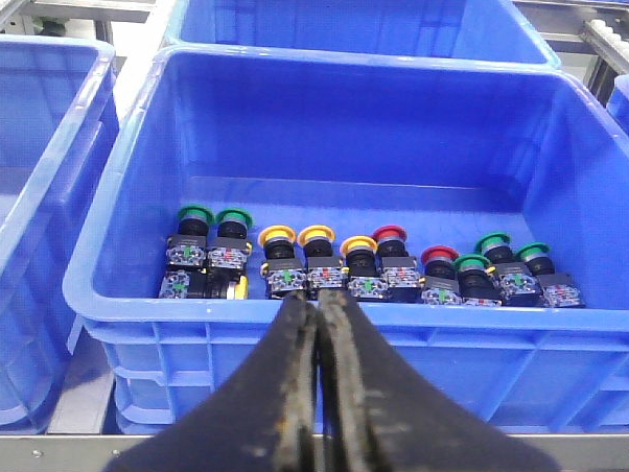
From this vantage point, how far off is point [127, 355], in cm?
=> 32.5 cm
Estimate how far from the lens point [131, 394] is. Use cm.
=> 36.4 cm
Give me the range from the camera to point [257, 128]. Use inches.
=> 22.0 in
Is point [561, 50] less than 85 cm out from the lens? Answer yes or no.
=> no
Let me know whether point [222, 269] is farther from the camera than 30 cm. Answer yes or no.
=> yes
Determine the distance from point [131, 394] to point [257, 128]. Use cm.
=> 30.6 cm
